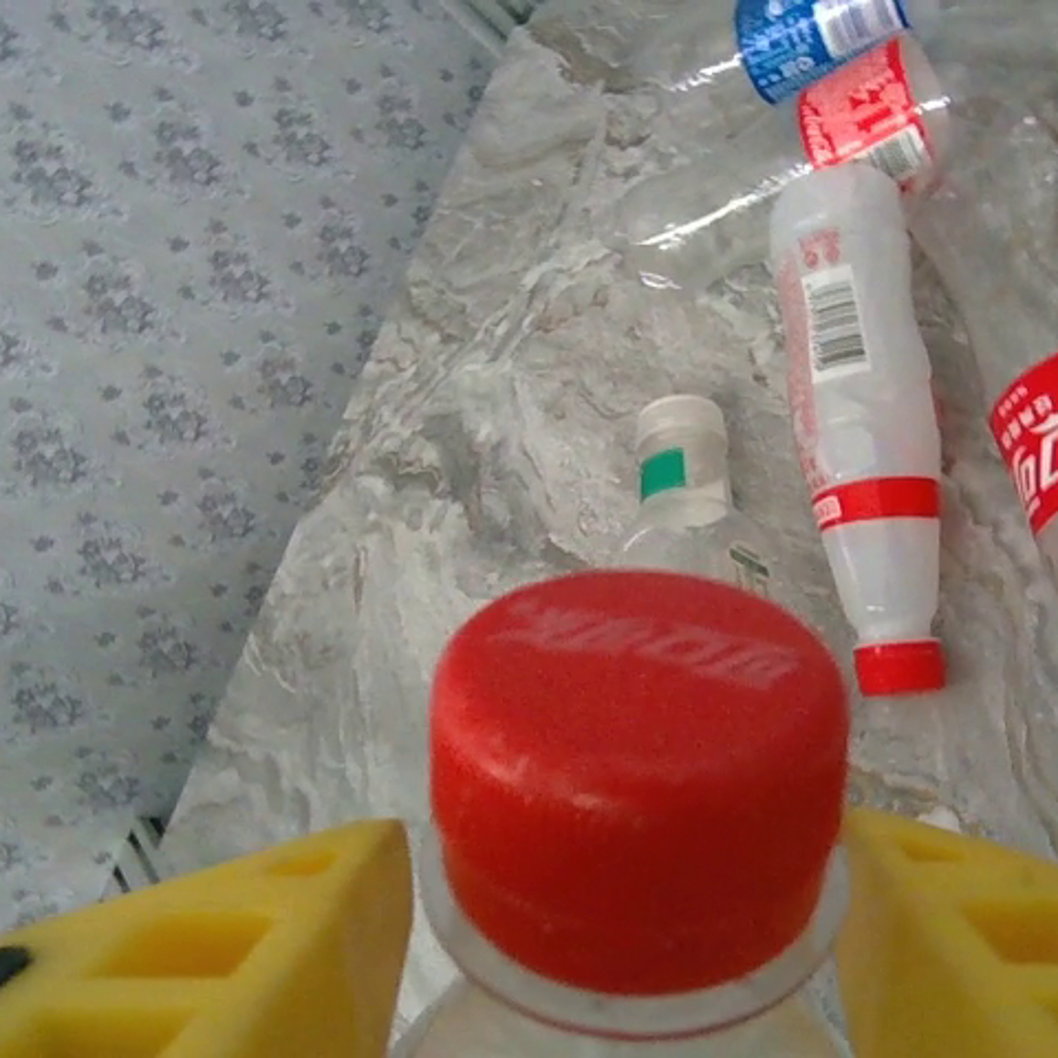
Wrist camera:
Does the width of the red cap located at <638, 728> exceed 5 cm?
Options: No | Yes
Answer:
No
